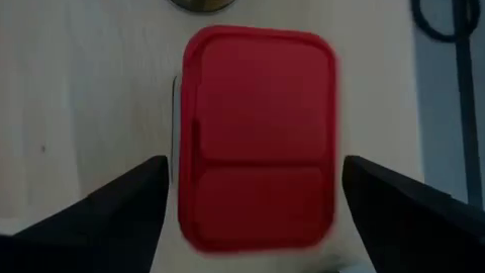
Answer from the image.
What distance is the red tin at (259, 132) from the robot's fingertips? ~1.9 cm.
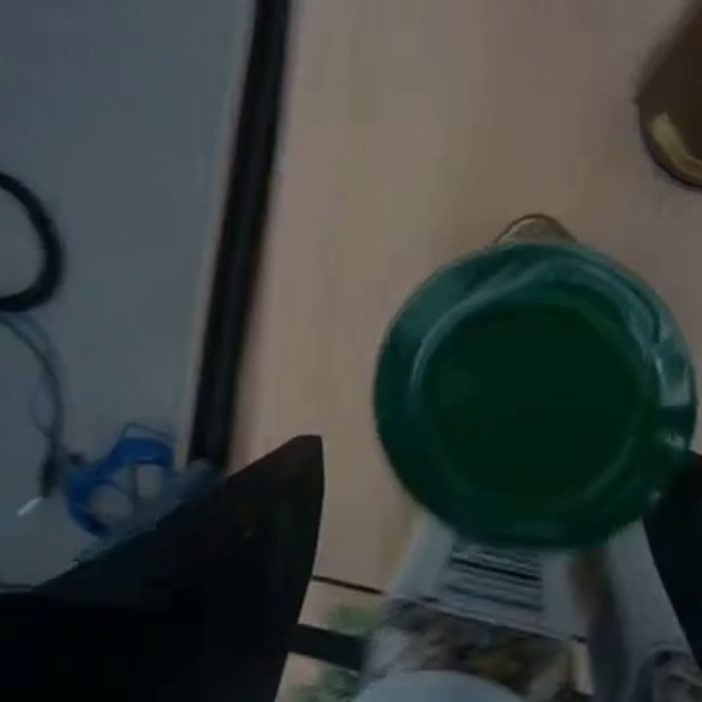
What distance is the green-lidded jar at (533, 390) from the robot's fingertips? ~3.6 cm.
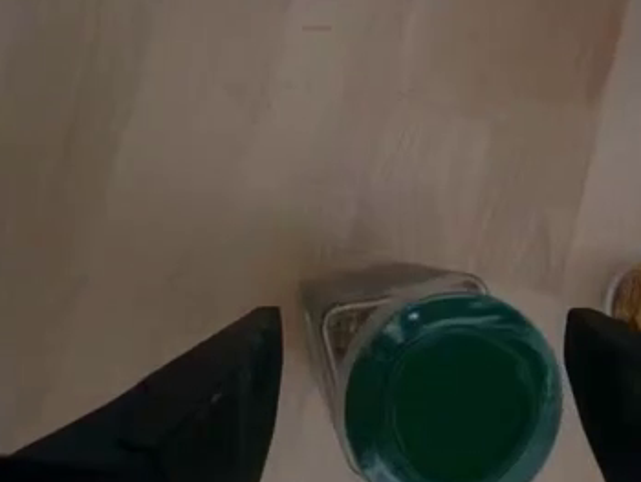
What distance is the green-lidded spice jar at (451, 400) from the robot's fingertips? ~1.2 cm.
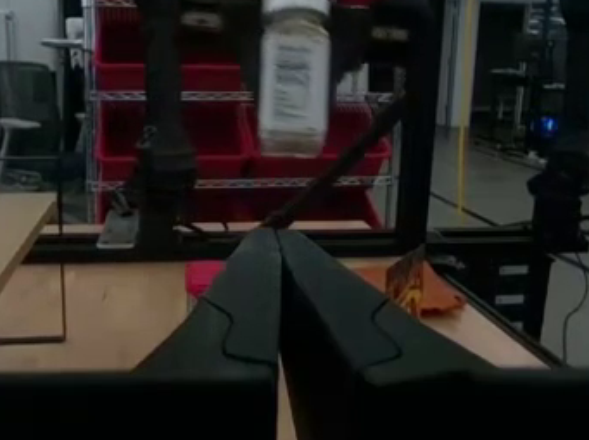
What distance is the white-lidded jar at (294, 68) from the robot's fingertips? ~28.6 cm.
